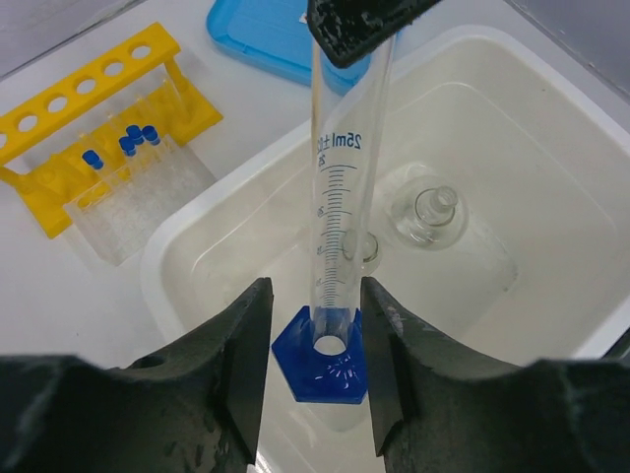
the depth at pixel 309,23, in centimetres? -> I'd estimate 7.6 centimetres.
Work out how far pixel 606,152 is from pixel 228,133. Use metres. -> Roughly 0.375 metres in a straight line.
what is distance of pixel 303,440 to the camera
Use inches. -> About 14.3 inches.
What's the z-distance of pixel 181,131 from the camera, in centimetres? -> Looks like 44.5 centimetres.
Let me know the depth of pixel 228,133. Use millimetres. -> Depth: 462 millimetres.
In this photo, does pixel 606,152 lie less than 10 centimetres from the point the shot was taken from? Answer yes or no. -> No.
